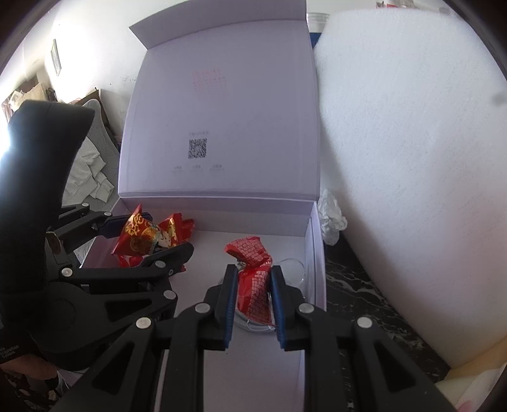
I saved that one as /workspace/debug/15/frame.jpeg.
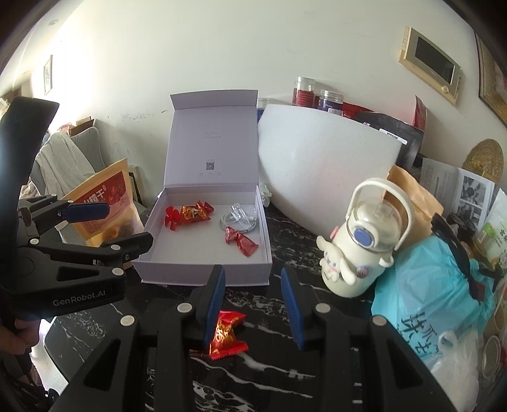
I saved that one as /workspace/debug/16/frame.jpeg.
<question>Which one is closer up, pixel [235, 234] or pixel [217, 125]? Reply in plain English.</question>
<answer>Pixel [235, 234] is in front.</answer>
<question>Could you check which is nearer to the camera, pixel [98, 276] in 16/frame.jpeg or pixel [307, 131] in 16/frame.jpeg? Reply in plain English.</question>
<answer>It looks like pixel [98, 276] in 16/frame.jpeg is nearer.</answer>
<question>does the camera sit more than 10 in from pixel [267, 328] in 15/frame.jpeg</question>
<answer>no</answer>
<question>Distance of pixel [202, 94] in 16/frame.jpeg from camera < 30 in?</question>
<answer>yes</answer>
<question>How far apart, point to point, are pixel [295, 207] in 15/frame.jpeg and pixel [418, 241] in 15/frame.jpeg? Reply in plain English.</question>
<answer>Roughly 4.3 in.</answer>
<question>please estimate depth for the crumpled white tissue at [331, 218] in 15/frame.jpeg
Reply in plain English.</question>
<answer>It's 6.6 in away.</answer>
